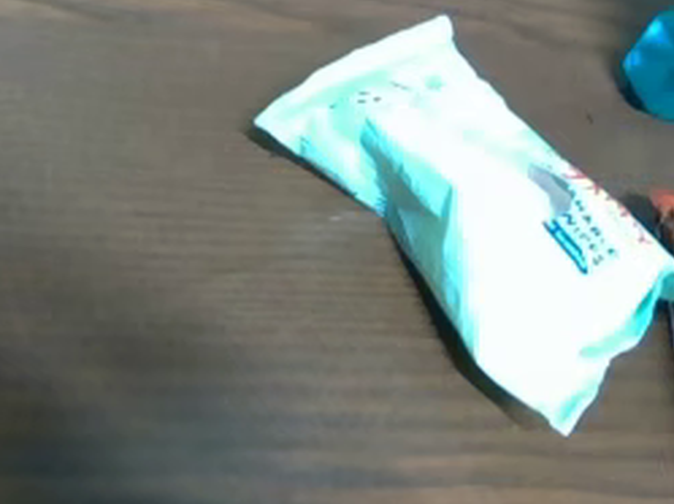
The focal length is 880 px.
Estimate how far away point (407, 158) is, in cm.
24.7
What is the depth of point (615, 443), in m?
0.240
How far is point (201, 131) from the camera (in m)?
0.276
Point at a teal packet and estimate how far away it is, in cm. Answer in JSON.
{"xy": [545, 269], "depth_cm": 22.9}
